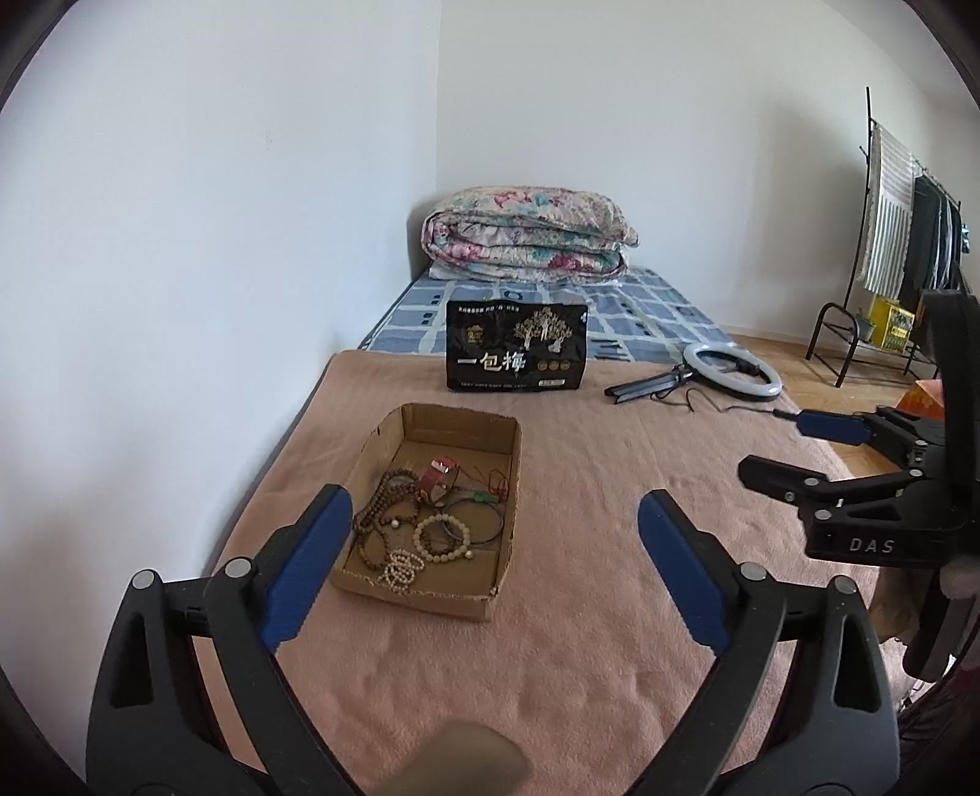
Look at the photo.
Edge to edge, how wide is the black snack bag?
a) 5.8 in
b) 2.7 in

a

Work out how long the black snack bag is.
a) 9.2 in
b) 32.0 in
c) 21.1 in
d) 14.0 in

a

Please identify which of the shallow cardboard box and the black snack bag is nearest the camera.
a) the shallow cardboard box
b) the black snack bag

a

If I drew a straight line from the folded floral quilt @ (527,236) to the pink blanket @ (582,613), how long would it be?
a) 44.4 in
b) 171.2 in
c) 87.2 in

a

Tell me which of the pink blanket and the folded floral quilt sits nearer to the lens.
a) the folded floral quilt
b) the pink blanket

b

